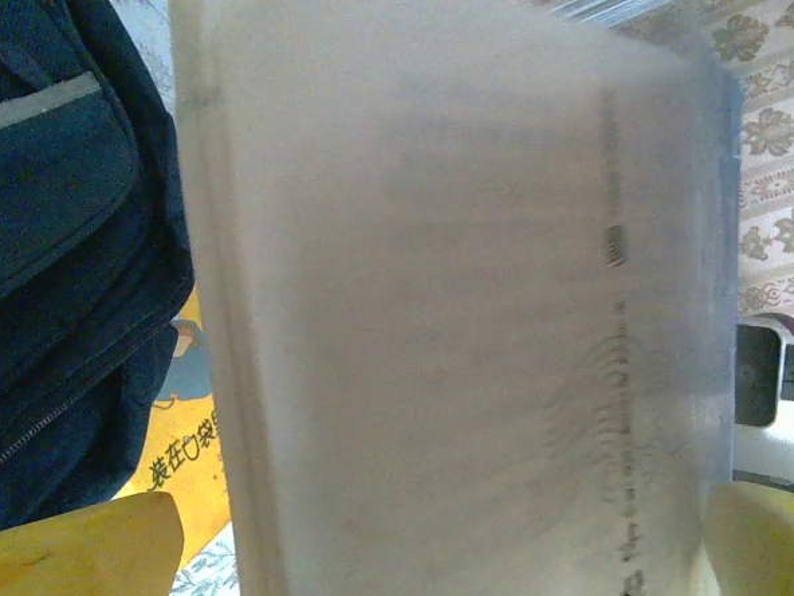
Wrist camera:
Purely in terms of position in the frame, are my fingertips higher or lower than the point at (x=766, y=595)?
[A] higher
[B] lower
[A] higher
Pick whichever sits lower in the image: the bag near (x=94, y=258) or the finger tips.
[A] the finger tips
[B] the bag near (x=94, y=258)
[A] the finger tips
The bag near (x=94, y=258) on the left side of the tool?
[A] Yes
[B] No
[A] Yes
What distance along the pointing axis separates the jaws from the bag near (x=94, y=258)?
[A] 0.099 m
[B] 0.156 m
[B] 0.156 m
